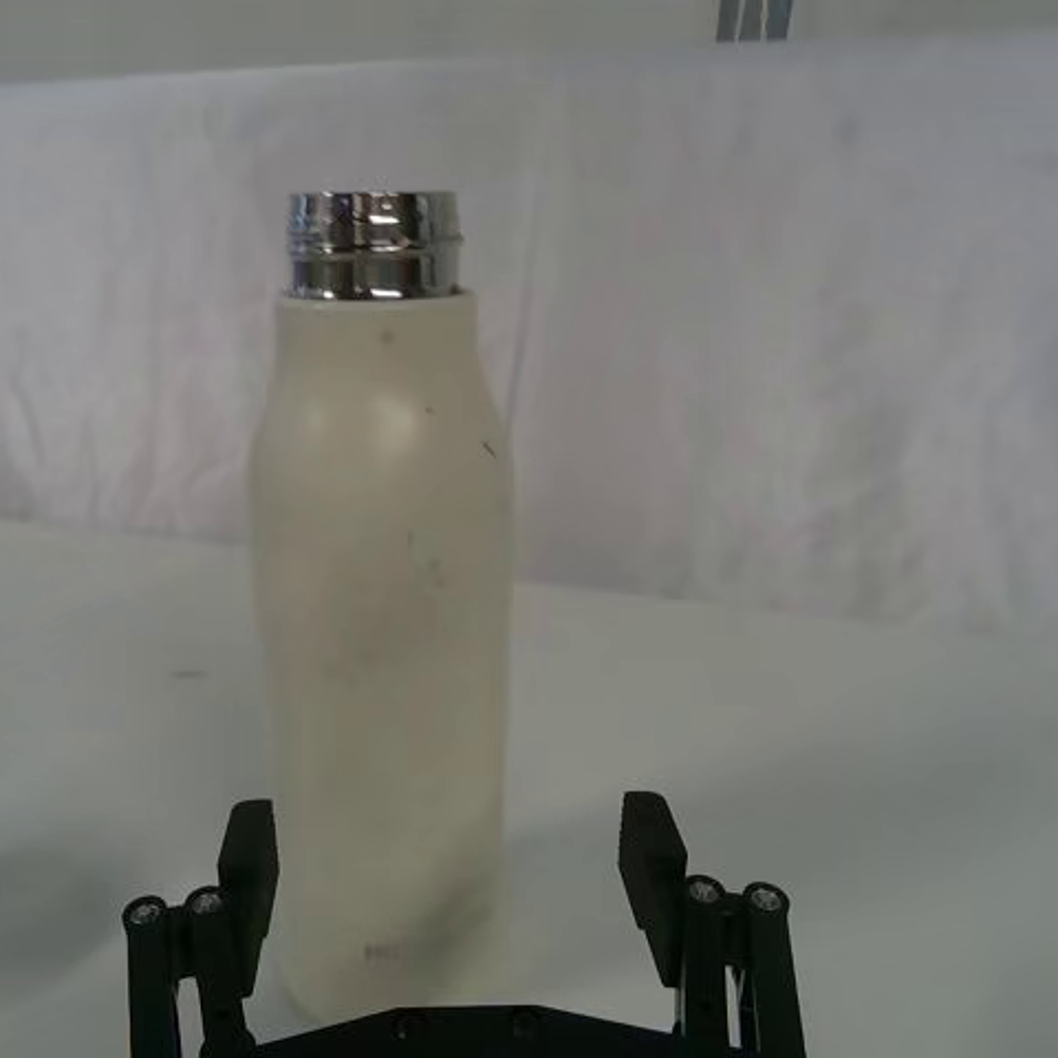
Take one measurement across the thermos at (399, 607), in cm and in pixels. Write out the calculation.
Actual span ≈ 6.6 cm
Endpoints: (256, 607), (510, 607)
Apparent span = 510 − 256 = 254 px
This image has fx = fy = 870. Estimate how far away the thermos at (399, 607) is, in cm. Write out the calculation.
Distance = focal length × actual span / apparent span = 870 × 6.6 / 254 = 22.6 cm
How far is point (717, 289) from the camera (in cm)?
51.4
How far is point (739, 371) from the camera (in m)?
0.526
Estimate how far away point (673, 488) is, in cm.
56.3
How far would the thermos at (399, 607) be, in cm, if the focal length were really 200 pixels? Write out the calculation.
Distance = focal length × actual span / apparent span = 200 × 6.6 / 254 = 5.2 cm
